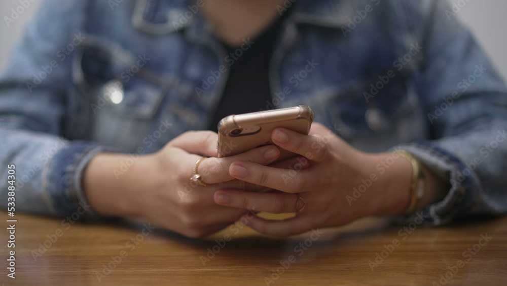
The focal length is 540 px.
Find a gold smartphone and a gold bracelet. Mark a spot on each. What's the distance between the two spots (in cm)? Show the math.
Gold smartphone: pixel (260, 129), depth ≈ 36.8 cm
Gold bracelet: pixel (414, 182), depth ≈ 47.1 cm
Offset across the image ≈ 14.2 cm
Depth offset = 47.1 − 36.8 = 10.3 cm
Distance = √(offset across the image² + depth offset²) = √(14.2² + 10.3²) = 17.5 cm
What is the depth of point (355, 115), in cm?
61.3
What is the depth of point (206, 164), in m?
0.391
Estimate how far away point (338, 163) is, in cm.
42.2
